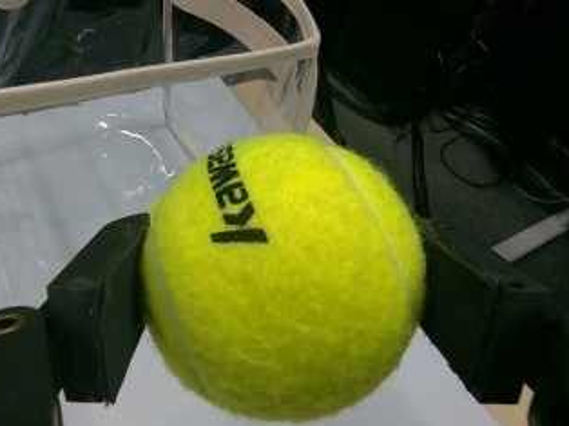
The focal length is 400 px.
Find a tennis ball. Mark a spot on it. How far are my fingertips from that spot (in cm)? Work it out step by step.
Where the fingertips would meet: pixel (275, 239), depth ~ 11.2 cm
Tennis ball: pixel (285, 267), depth ~ 6.9 cm
Ahead = object depth - fingertip depth = 6.9 - 11.2 = -4.3 cm
Right of the fingertips ~ -0.2 cm
Down from the fingertips ~ 0.2 cm
Distance = sqrt(ahead**2 + right**2 + down**2) = sqrt((-4.3)**2 + (-0.2)**2 + 0.2**2) = 4.3 cm
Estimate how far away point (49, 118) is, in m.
0.436
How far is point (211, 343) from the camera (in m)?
0.072
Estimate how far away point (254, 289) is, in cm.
7.0
